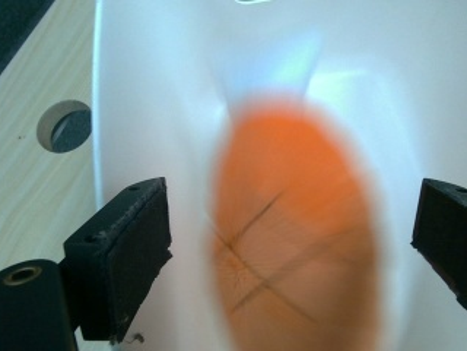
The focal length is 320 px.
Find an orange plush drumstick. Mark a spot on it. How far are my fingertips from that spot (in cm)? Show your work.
Where the fingertips would meet: at (291, 196), depth ≈ 11.4 cm
Orange plush drumstick: at (295, 252), depth ≈ 23.2 cm
Ahead = object depth - fingertip depth = 23.2 - 11.4 = 11.8 cm
Right of the fingertips ≈ 1.3 cm
Down from the fingertips ≈ 4.9 cm
Straight-line distance = √(ahead² + right² + down²) = √(11.8² + 1.3² + 4.9²) = 12.8 cm
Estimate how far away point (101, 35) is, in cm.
10.6
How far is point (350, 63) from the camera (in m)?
0.26
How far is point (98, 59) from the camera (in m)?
0.10
